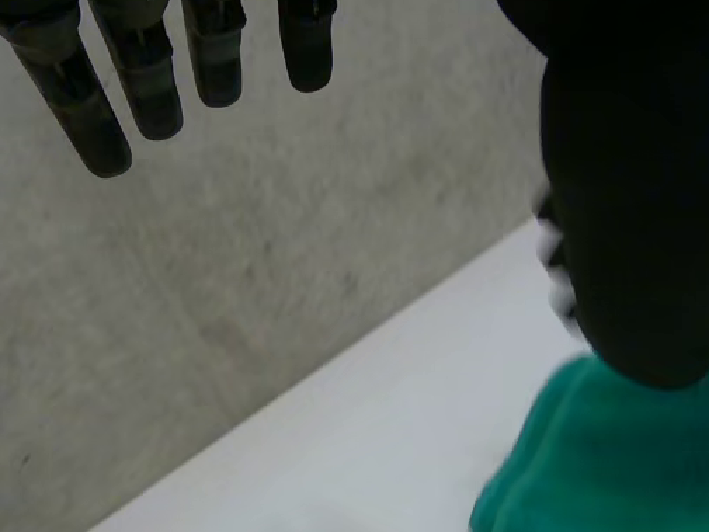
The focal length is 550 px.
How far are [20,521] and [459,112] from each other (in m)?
0.775

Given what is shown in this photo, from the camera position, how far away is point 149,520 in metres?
0.499

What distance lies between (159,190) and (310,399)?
29.4cm

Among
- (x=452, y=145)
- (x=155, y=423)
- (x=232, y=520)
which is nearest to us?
(x=232, y=520)

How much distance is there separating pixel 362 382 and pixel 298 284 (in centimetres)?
18.0

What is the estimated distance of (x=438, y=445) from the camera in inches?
14.94

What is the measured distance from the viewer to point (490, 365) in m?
0.462

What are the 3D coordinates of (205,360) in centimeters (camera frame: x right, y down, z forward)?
(-17.4, 11.0, 63.2)

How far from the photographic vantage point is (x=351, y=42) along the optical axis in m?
0.775

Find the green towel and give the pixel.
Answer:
(632, 518)

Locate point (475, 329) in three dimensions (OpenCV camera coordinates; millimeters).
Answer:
(121, 64, 560)

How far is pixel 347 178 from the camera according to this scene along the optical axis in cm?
75.1

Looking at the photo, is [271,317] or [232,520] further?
[271,317]

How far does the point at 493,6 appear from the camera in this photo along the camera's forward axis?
91.8cm

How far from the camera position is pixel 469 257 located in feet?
2.765

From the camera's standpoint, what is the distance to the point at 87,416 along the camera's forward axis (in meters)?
0.563

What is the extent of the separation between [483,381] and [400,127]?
466 millimetres

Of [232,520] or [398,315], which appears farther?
[398,315]
